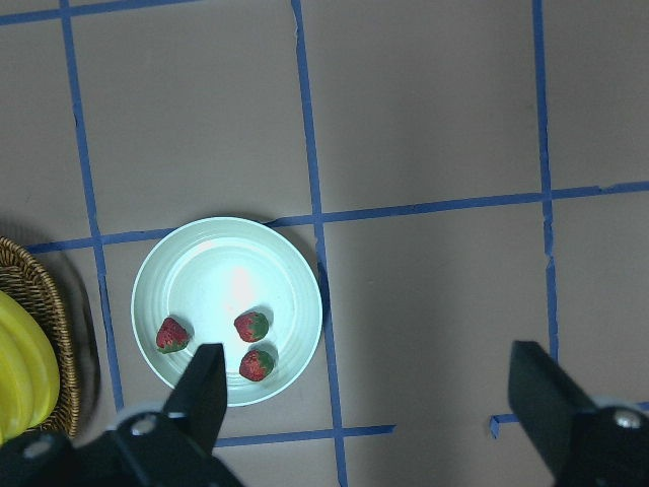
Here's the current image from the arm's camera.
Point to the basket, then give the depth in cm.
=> (52, 305), 48.7 centimeters
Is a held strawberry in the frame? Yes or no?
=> no
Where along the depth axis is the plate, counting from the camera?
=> Estimated at 50.1 centimeters.
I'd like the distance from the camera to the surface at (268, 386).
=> Close to 50.2 centimeters.
